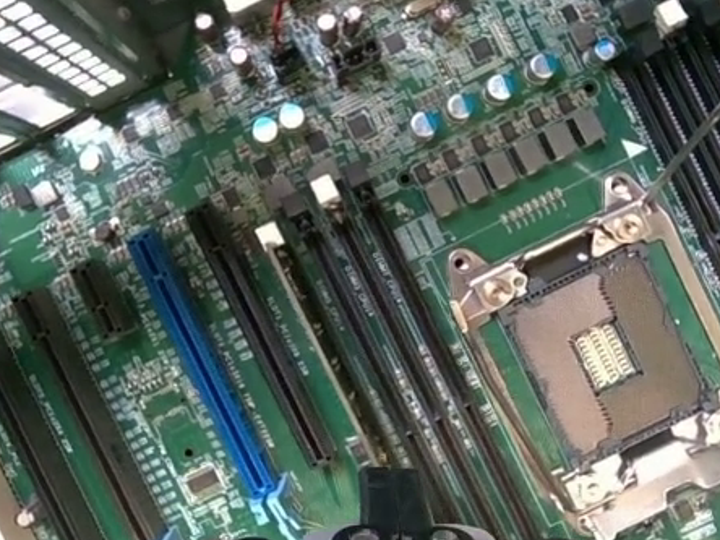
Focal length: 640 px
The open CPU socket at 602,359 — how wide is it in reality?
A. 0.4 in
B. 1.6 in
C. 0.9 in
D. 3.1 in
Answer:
D
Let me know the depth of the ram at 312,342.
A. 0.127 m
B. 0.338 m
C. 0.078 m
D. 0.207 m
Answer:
D
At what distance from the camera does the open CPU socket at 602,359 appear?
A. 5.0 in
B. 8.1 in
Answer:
B
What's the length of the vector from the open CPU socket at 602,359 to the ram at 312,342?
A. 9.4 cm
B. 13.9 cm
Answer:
A
